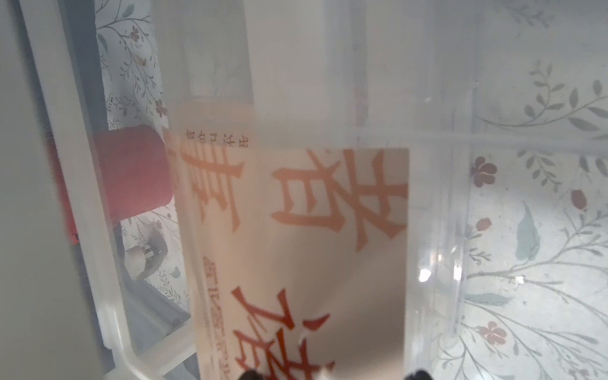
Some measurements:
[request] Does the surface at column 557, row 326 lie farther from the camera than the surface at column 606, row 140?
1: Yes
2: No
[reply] 1
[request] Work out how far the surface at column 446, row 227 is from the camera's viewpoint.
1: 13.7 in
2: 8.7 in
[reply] 2
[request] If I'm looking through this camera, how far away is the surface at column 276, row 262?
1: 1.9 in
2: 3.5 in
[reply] 2
